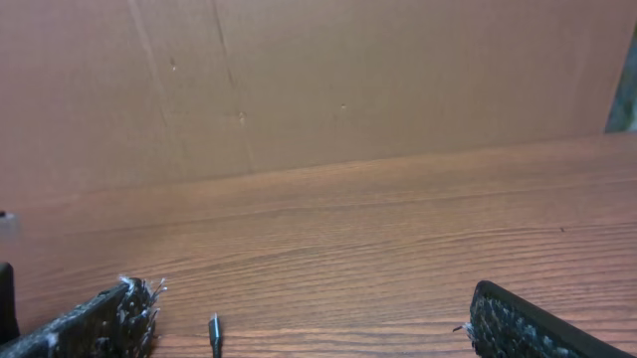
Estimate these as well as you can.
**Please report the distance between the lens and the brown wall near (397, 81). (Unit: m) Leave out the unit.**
0.568

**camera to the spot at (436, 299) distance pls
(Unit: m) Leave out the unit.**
0.310

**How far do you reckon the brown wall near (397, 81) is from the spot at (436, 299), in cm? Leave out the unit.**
38.8

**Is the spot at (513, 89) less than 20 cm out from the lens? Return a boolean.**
False

